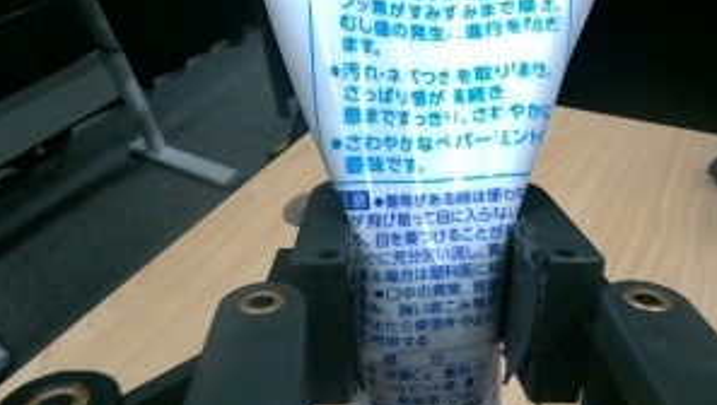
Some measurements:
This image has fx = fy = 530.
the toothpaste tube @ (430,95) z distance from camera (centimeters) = 8.4
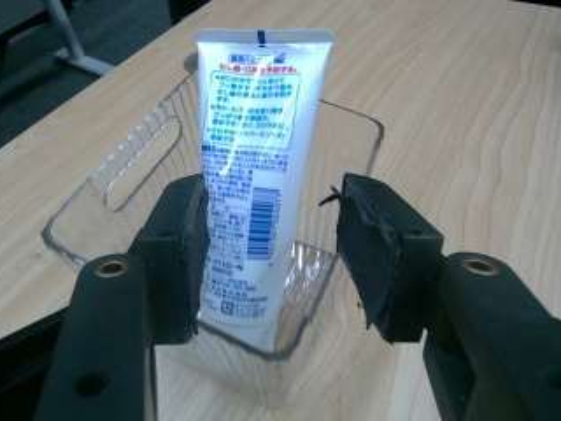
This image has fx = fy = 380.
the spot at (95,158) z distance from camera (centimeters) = 30.5
